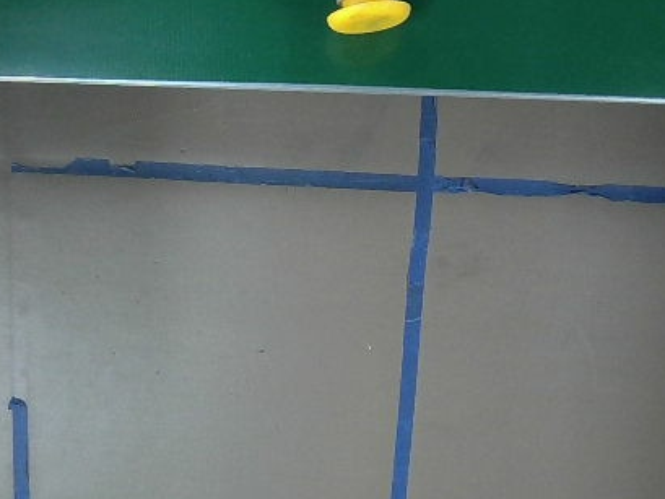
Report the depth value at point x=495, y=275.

Close to 18.4 in.

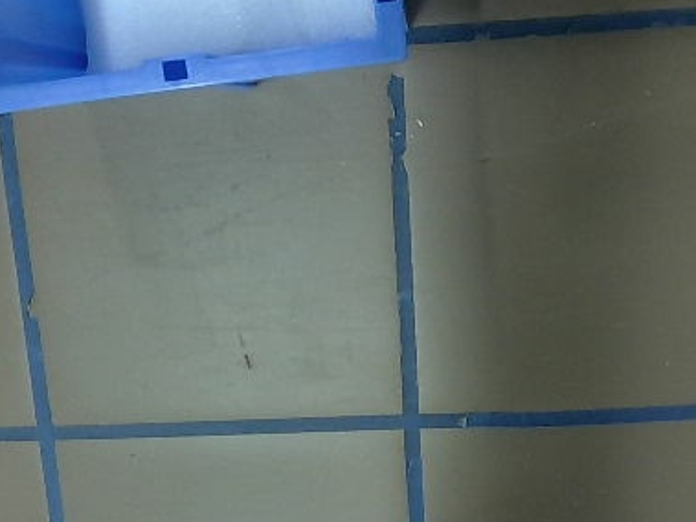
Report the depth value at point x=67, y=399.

Close to 21.9 in.

